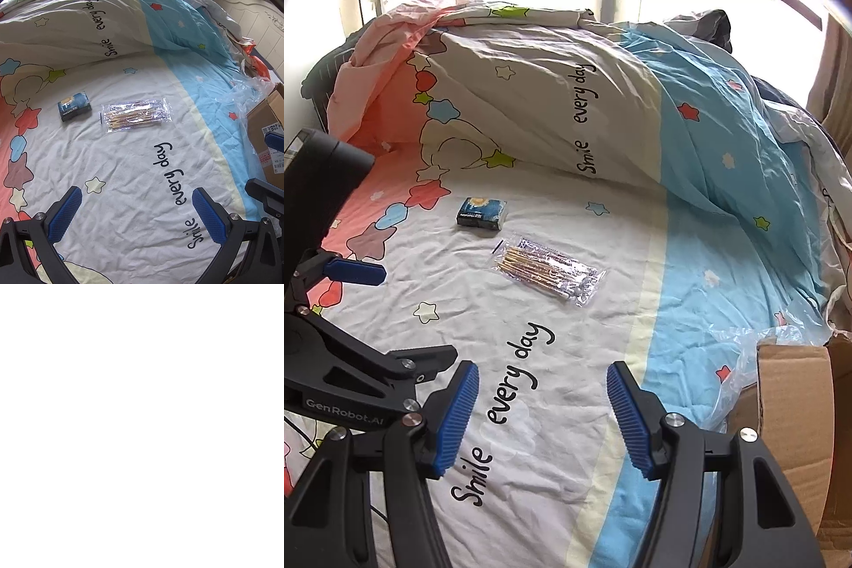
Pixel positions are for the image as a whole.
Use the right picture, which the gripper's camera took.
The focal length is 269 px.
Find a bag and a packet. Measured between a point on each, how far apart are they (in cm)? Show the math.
Bag: pixel (549, 269), depth ≈ 32.0 cm
Packet: pixel (480, 212), depth ≈ 34.6 cm
Difference across the image ≈ 12.3 cm
Depth difference = 34.6 − 32.0 = 2.6 cm
Distance = √(difference across the image² + depth difference²) = √(12.3² + 2.6²) = 12.6 cm
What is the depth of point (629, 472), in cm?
21.2
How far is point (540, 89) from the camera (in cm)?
31.9
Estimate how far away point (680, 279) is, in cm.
32.6
